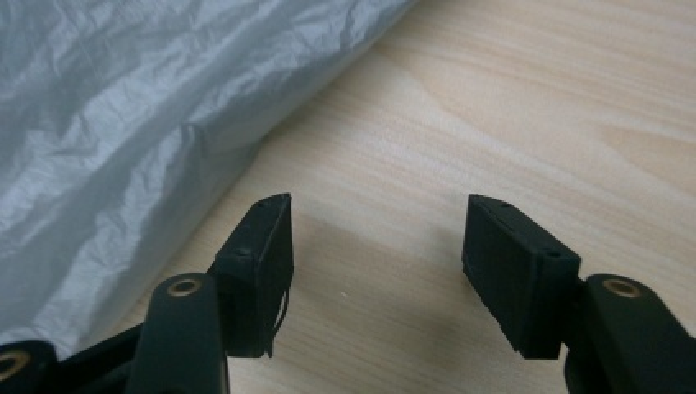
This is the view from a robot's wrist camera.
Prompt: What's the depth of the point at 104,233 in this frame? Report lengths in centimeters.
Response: 13.5 cm

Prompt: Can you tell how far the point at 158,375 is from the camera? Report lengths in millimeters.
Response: 50 mm

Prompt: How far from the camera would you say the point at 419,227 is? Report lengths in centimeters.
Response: 13.6 cm

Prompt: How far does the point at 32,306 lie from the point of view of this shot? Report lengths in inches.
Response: 4.4 in

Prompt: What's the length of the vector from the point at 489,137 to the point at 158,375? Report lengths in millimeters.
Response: 136 mm

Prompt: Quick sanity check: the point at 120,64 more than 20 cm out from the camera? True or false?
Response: false

